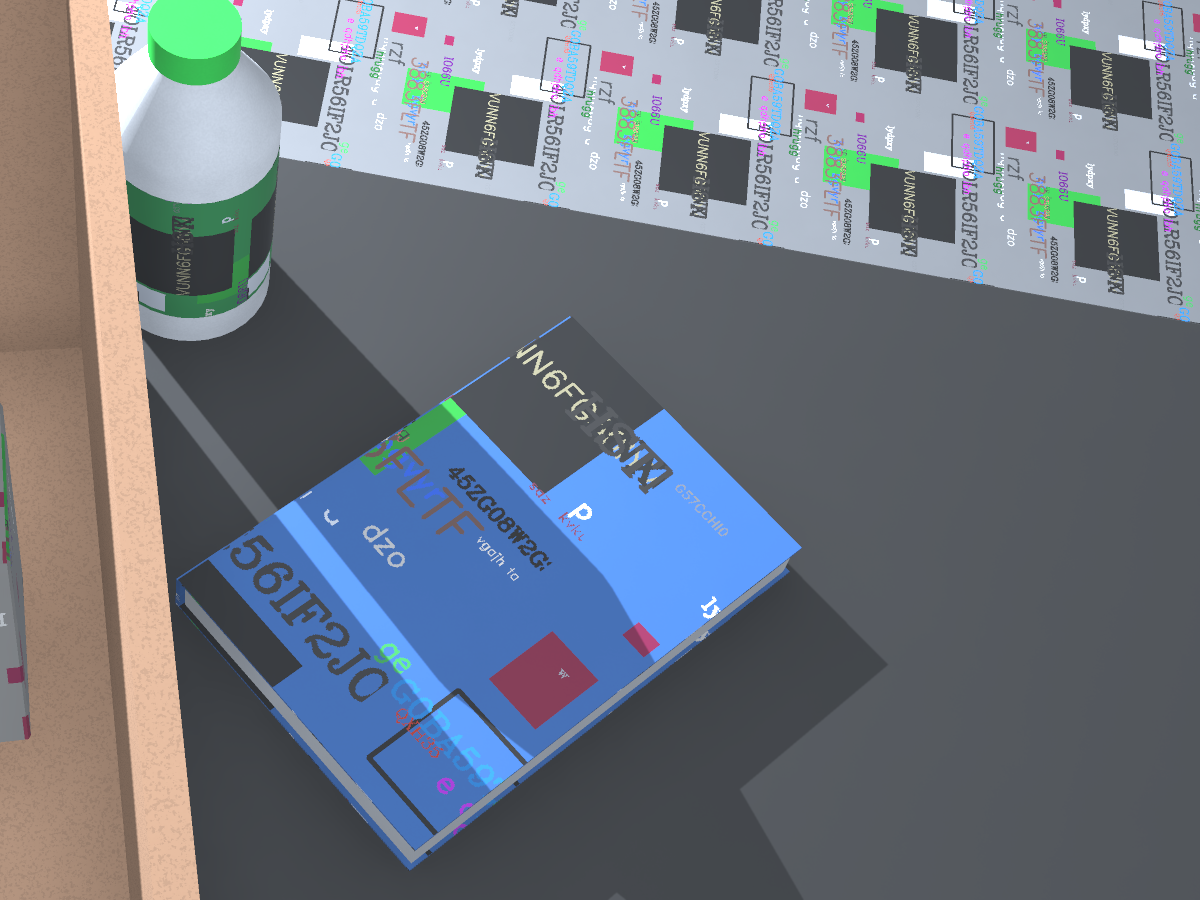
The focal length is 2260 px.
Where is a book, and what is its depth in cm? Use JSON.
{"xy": [485, 586], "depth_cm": 77.7}
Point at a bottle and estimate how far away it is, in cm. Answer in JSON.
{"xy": [198, 170], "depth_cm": 74.8}
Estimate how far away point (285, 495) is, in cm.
80.4
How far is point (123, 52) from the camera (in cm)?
182.8
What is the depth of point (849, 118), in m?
1.923
